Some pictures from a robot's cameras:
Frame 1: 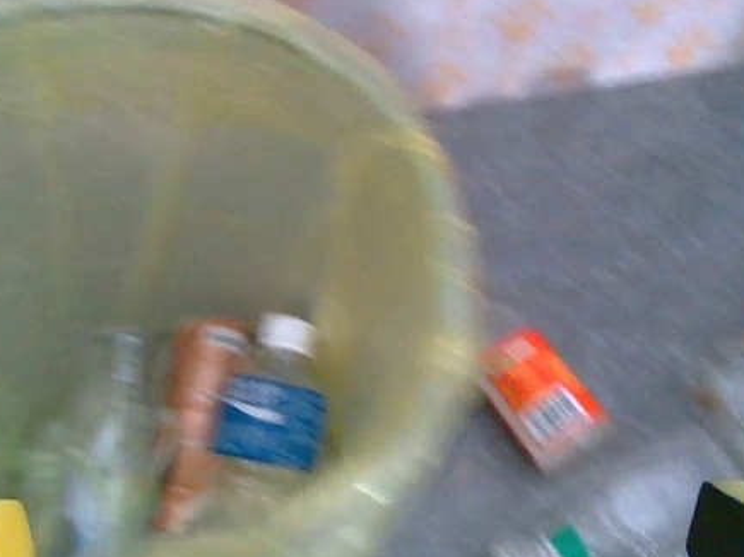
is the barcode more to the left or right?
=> Right.
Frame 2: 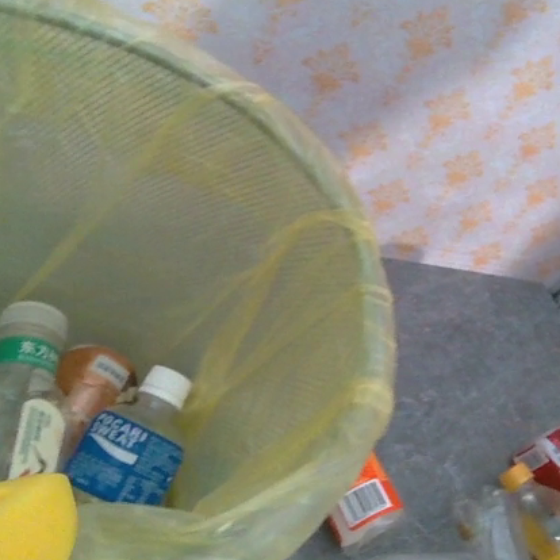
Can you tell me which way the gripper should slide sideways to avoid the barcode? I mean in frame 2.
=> Left.
